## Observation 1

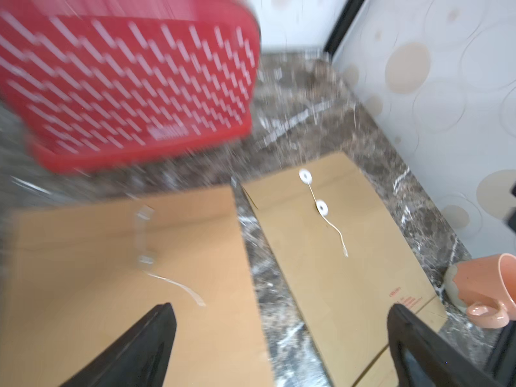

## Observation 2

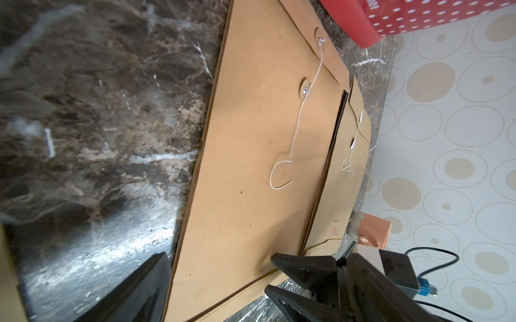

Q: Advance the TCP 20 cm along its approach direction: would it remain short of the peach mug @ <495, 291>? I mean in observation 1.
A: No
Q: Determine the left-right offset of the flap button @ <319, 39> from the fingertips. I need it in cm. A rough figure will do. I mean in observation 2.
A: 8 cm right
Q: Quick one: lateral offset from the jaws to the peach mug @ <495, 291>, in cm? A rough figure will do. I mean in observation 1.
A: 32 cm right
